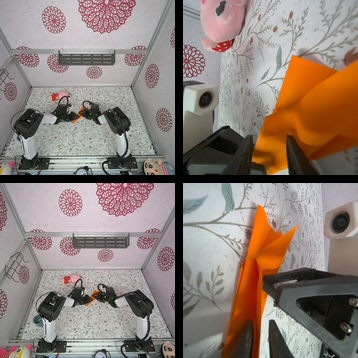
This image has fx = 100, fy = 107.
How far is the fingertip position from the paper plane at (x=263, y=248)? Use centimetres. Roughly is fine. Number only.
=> 8
